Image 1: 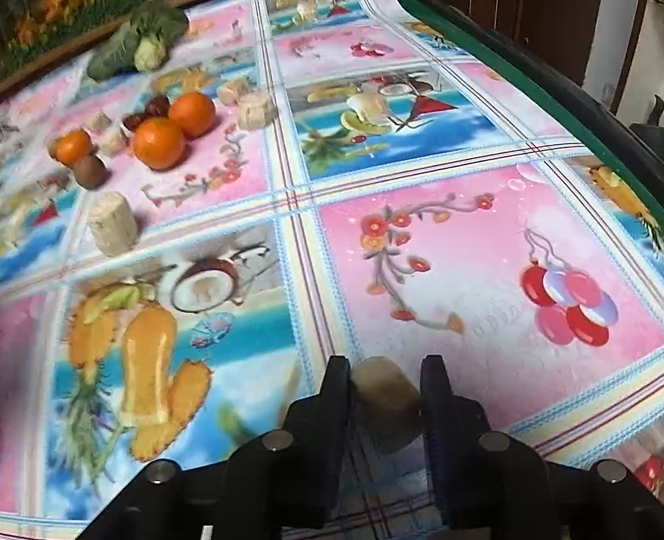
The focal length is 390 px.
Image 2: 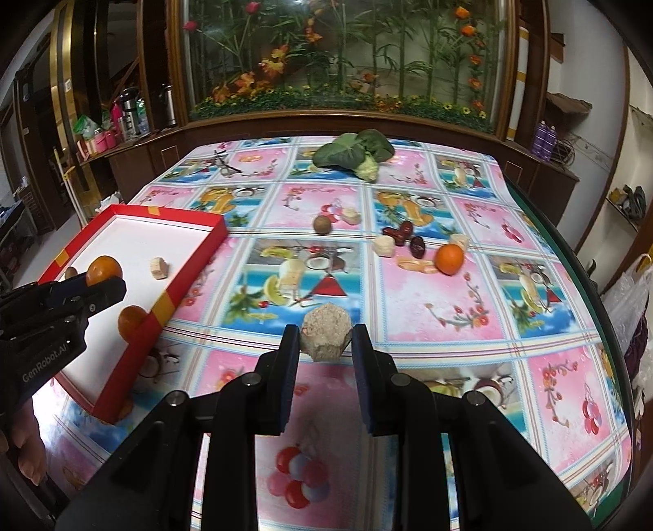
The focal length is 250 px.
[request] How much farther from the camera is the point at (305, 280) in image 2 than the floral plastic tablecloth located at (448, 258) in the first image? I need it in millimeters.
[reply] 83 millimeters
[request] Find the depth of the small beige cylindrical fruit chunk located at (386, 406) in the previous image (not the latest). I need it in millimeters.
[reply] Approx. 99 millimeters
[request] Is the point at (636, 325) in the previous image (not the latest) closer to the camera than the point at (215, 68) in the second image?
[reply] Yes
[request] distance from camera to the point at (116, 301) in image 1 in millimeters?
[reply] Approx. 163 millimeters
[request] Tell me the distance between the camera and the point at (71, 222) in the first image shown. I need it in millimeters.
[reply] Approx. 210 millimeters
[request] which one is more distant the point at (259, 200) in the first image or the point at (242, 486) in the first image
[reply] The point at (259, 200) in the first image
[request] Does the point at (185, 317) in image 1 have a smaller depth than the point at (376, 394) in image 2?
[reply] No
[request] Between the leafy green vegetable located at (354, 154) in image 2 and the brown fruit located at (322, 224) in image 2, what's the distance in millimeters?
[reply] Approx. 174 millimeters
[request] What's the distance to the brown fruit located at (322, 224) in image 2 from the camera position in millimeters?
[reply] Approx. 275 millimeters
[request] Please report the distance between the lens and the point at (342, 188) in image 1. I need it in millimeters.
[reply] Approx. 190 millimeters
